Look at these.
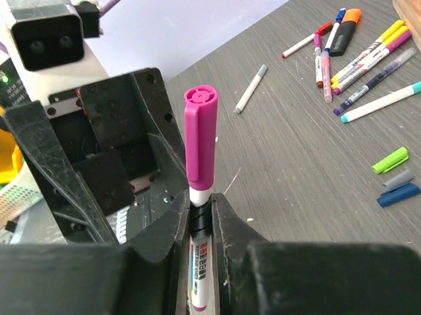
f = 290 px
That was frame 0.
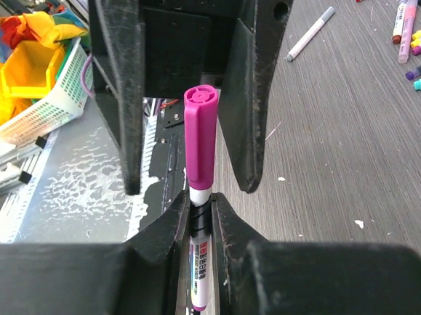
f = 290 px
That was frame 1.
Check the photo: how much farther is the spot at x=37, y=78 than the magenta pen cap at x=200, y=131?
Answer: About 69.9 centimetres.
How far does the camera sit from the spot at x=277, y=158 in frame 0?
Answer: Maybe 43.8 centimetres.
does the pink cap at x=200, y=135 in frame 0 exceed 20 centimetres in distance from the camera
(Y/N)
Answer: N.
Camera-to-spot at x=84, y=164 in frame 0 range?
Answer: Close to 20.0 centimetres.
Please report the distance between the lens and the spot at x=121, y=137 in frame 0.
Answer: Its depth is about 21.5 centimetres.
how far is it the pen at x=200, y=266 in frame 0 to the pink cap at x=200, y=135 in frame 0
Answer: Somewhere around 7.9 centimetres.
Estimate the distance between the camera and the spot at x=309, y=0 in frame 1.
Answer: I'd say 55.3 centimetres.
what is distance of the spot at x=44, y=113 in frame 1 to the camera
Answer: Roughly 71.9 centimetres.
